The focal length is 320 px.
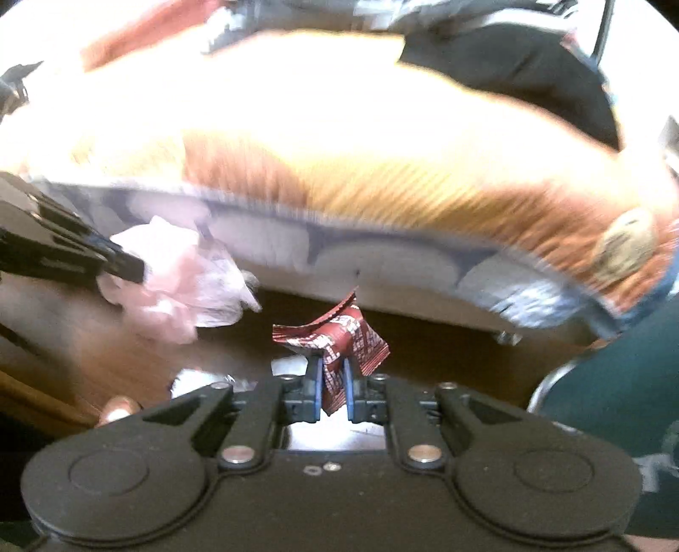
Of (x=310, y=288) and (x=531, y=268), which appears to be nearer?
(x=531, y=268)

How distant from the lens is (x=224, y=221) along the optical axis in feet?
0.905

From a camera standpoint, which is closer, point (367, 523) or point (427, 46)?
point (367, 523)

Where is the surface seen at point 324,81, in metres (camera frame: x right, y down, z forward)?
(-0.008, -0.177, 0.227)

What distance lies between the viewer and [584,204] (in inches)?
6.90

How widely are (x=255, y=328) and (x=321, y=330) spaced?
427 mm

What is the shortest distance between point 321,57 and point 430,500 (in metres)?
0.336

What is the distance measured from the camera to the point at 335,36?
0.927 ft

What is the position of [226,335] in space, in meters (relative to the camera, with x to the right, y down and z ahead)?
(-0.195, 0.083, 0.547)

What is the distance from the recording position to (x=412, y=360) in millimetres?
509

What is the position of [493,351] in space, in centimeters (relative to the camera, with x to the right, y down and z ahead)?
(28.2, 10.9, 50.4)

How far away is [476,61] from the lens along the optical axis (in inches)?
8.31

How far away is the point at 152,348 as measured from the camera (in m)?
0.545

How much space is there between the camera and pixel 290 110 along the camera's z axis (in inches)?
8.47

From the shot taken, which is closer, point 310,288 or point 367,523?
point 367,523

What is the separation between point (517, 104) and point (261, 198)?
0.225m

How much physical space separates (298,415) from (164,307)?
197mm

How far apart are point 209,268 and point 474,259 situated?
0.226 meters

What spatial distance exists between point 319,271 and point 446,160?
0.167 m

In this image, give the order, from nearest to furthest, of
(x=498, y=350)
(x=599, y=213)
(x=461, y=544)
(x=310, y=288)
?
(x=461, y=544) < (x=599, y=213) < (x=310, y=288) < (x=498, y=350)

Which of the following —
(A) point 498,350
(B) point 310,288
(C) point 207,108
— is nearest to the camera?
(C) point 207,108

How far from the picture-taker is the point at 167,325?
0.245m

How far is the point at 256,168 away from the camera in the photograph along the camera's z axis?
218mm
